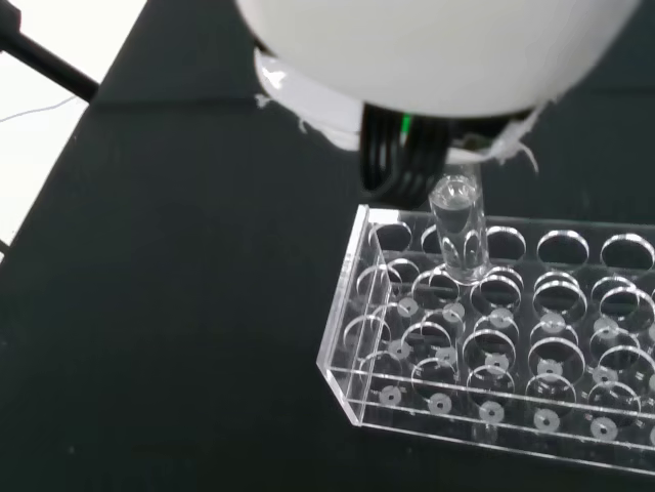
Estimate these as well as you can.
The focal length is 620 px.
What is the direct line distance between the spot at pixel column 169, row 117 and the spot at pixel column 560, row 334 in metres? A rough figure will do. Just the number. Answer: 0.31
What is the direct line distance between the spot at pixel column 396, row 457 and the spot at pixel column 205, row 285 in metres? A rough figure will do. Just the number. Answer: 0.15
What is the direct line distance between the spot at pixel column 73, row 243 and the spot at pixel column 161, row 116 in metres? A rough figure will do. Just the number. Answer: 0.12
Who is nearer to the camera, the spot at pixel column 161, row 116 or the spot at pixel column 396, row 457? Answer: spot at pixel column 396, row 457
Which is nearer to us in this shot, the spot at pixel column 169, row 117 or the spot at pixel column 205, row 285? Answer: spot at pixel column 205, row 285
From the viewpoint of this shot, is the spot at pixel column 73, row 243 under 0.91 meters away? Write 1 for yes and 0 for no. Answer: 1
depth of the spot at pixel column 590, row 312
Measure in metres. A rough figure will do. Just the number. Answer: 0.30
